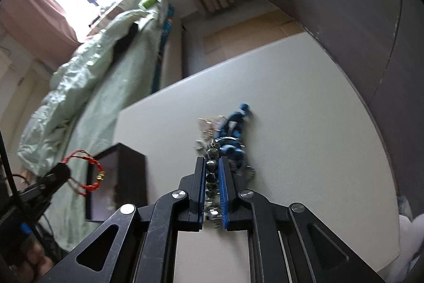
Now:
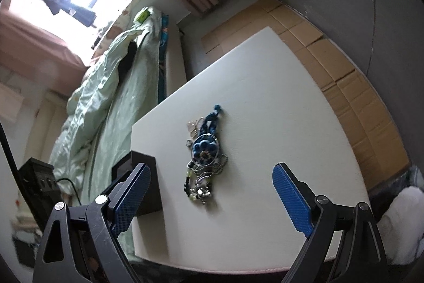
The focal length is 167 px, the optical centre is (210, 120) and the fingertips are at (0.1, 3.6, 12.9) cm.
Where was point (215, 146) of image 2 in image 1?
[242, 154]
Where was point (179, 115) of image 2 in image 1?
[185, 108]
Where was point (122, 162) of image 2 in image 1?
[105, 154]
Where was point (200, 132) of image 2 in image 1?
[219, 134]
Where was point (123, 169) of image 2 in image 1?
[105, 162]
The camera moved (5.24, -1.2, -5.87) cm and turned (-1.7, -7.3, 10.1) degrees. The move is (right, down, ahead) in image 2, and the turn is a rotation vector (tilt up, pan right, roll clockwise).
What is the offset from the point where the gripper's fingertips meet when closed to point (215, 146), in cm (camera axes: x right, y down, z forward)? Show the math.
Match in image 1: (242, 154)
Lens distortion: small
With the camera's turn undone = (242, 154) rotated by (1.7, 7.3, -10.1) degrees = (270, 142)
Shift in x = 270 - 215 = 55 px
Pixels from centre = 270 - 210 = 60 px
Depth = (focal length × move right - pixels from centre × move ahead) / shift = (167 × 5.24 - 60 × (-5.87)) / 55 = (875.08 - (-352.2)) / 55 = 1227.28 / 55 = 22.3 cm
Right of the camera = (x - centre x) × depth / focal length = (215 - 210) × 22.3 / 167 = 0.7 cm
Down from the camera = (y - centre y) × depth / focal length = (146 - 120) × 22.3 / 167 = 3.5 cm
From the fingertips = (right, down, depth) - fingertips = (0.7, 3.5, 22.3) - (0.1, 3.6, 12.9) = (0.6, -0.1, 9.4) cm
Between the fingers? no
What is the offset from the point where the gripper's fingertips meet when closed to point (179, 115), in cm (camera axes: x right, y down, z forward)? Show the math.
Match in image 1: (185, 108)
Lens distortion: small
With the camera's turn undone = (185, 108) rotated by (1.7, 7.3, -10.1) degrees = (204, 106)
Shift in x = 204 - 179 = 25 px
Pixels from centre = 204 - 210 = -6 px
Depth = (focal length × move right - pixels from centre × move ahead) / shift = (167 × 5.24 - (-6) × (-5.87)) / 25 = (875.08 - 35.22) / 25 = 839.86 / 25 = 33.6 cm
Right of the camera = (x - centre x) × depth / focal length = (179 - 210) × 33.6 / 167 = -6.2 cm
Down from the camera = (y - centre y) × depth / focal length = (115 - 120) × 33.6 / 167 = -1.0 cm
From the fingertips = (right, down, depth) - fingertips = (-6.2, -1.0, 33.6) - (0.1, 3.6, 12.9) = (-6.3, -4.6, 20.7) cm
Between the fingers? no
